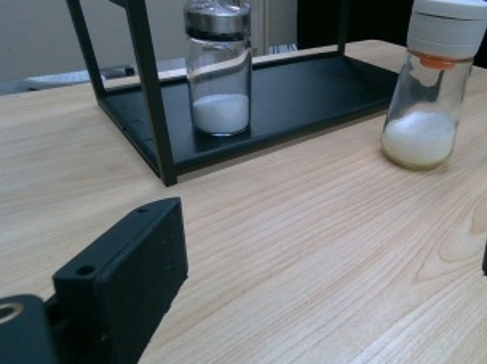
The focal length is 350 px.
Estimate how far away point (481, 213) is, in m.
0.273
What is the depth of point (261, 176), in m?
0.299
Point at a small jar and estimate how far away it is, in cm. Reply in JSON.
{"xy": [217, 58], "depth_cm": 29.7}
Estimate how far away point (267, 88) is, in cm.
44.9
